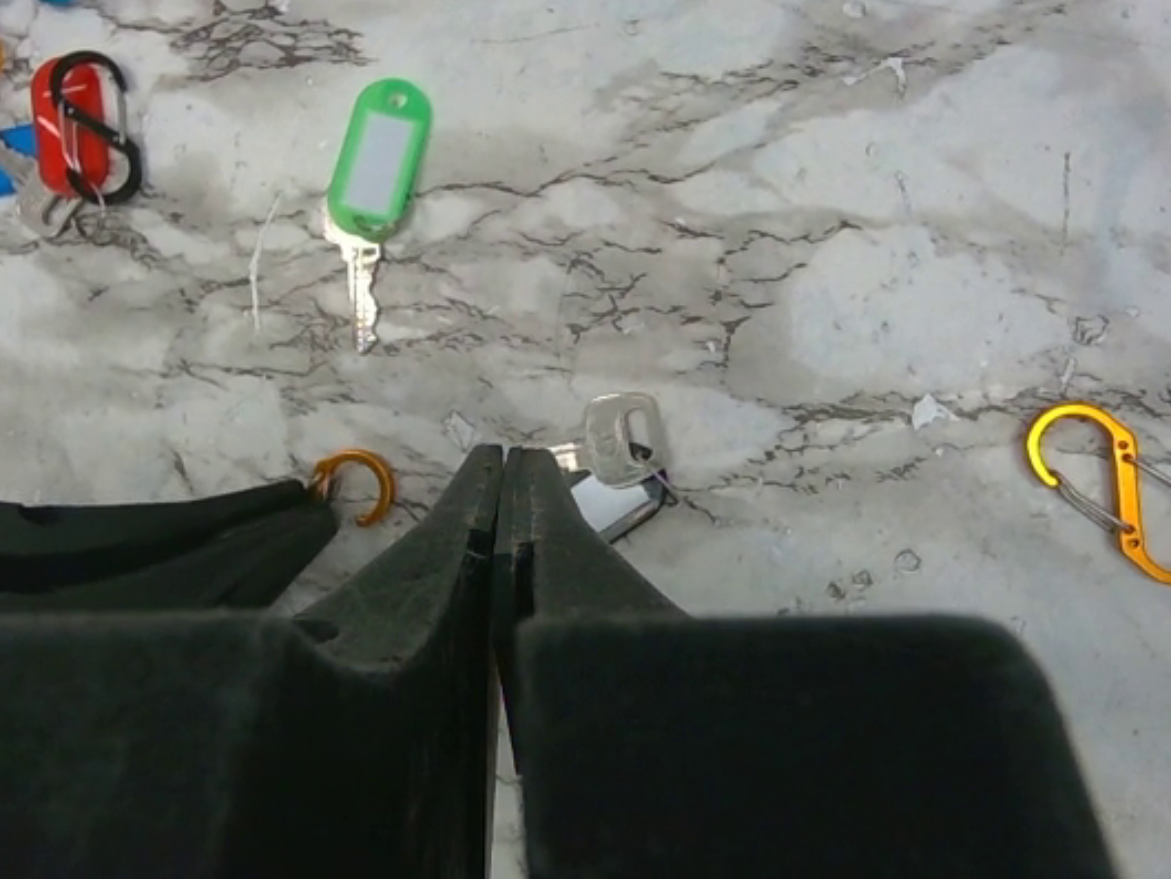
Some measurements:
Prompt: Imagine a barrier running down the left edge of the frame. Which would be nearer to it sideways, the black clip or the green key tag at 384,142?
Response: the black clip

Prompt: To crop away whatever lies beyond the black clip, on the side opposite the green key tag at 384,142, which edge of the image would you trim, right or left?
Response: left

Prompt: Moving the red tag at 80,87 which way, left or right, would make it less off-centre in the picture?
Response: right

